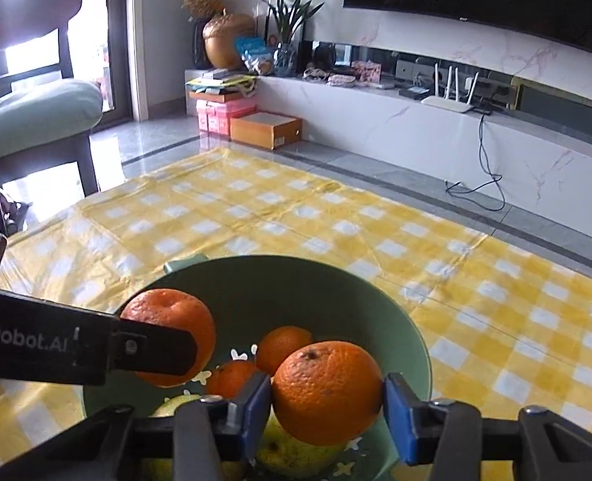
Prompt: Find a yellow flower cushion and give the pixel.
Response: No yellow flower cushion in this image

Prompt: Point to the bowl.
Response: x=335, y=292

